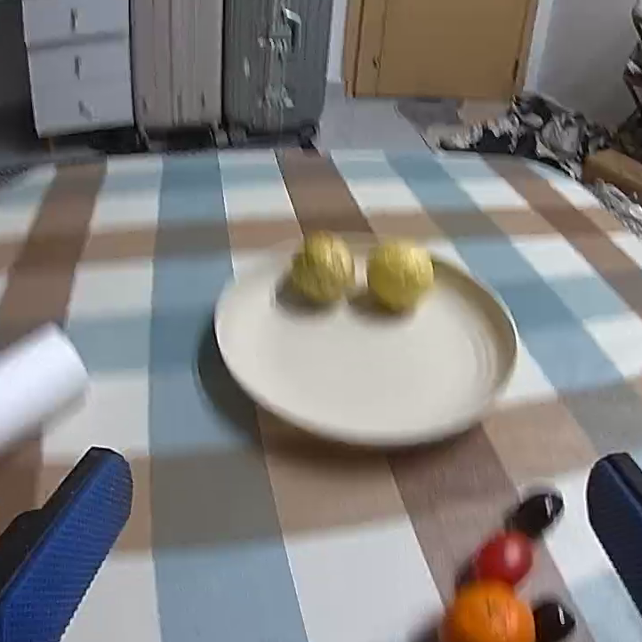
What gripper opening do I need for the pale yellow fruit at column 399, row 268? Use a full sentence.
The breadth of the pale yellow fruit at column 399, row 268 is about 5.5 cm.
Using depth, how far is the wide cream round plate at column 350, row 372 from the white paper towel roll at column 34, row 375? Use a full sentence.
The distance from the wide cream round plate at column 350, row 372 to the white paper towel roll at column 34, row 375 is 22.6 cm.
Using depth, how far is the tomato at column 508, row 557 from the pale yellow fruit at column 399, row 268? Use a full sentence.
The Euclidean distance from the tomato at column 508, row 557 to the pale yellow fruit at column 399, row 268 measures 24.4 cm.
